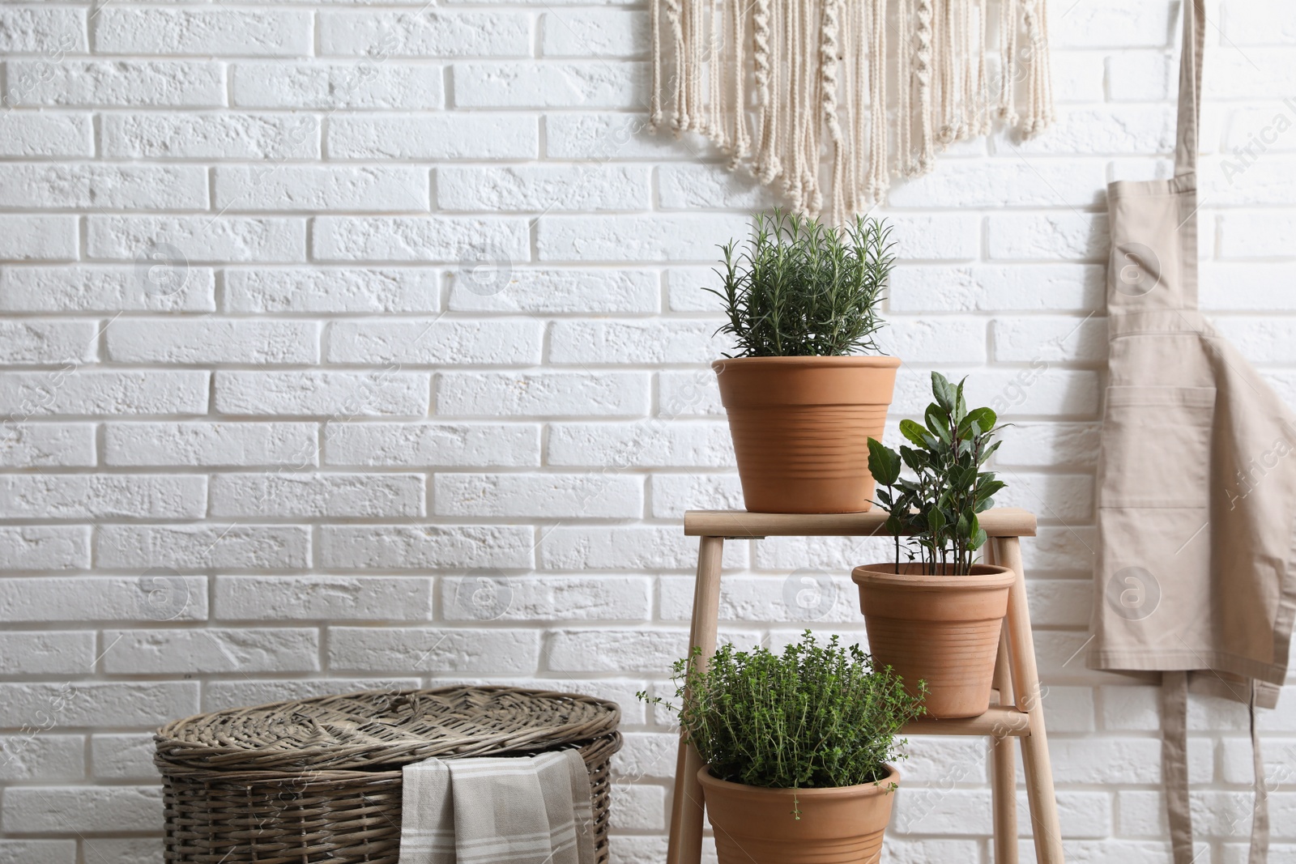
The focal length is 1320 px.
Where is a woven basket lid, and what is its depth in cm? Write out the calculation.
Pixel: (384, 729)
Edges: (159, 745), (617, 714)
Apparent span = √((617 − 159)² + (745 − 714)²) = 459 px
True span ≈ 52.2 cm
Distance from the camera = focal length × true span / apparent span = 1320 × 52.2 / 459 = 150.1 cm
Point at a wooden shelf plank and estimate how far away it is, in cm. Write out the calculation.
Pixel: (835, 524)
Edges: (684, 524), (1034, 524)
Apparent span = 1034 − 684 = 350 px
True span ≈ 37.3 cm
Distance from the camera = focal length × true span / apparent span = 1320 × 37.3 / 350 = 140.7 cm
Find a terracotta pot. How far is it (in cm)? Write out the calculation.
Pixel: (807, 429)
Edges: (751, 511), (854, 356)
Apparent span = √((854 − 751)² + (511 − 356)²) = 186 px
True span ≈ 19.9 cm
Distance from the camera = focal length × true span / apparent span = 1320 × 19.9 / 186 = 141.2 cm
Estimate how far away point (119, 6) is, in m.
1.850
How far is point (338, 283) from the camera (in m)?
1.851
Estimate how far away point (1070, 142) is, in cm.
184.1
